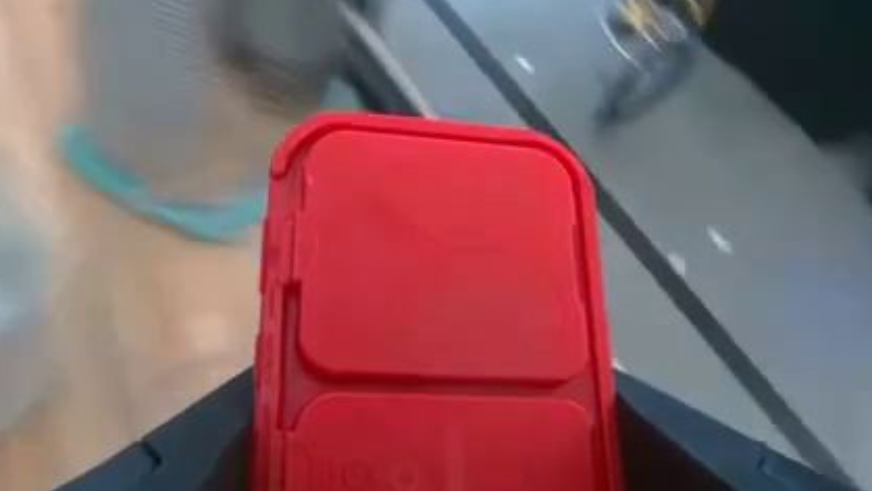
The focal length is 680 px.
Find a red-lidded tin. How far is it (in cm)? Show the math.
Pixel: (438, 371)
Opposite edges: (254, 366), (610, 366)
Apparent size = 610 - 254 = 356 px
True size ≈ 4.6 cm
Distance = focal length * true size / apparent size = 680 * 4.6 / 356 = 8.8 cm
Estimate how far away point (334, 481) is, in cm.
7.7
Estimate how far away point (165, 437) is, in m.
0.076
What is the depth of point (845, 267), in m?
1.747
